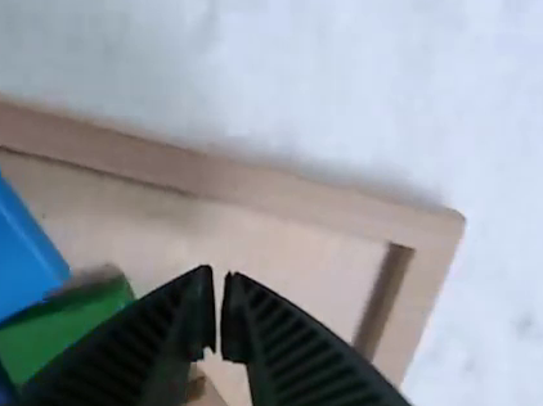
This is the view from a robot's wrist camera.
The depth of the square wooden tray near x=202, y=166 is 13.1 cm.
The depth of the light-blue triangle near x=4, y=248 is 12.9 cm.
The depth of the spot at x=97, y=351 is 9.7 cm.
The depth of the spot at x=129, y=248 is 14.0 cm.
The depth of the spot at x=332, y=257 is 14.4 cm.
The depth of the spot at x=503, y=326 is 15.5 cm.
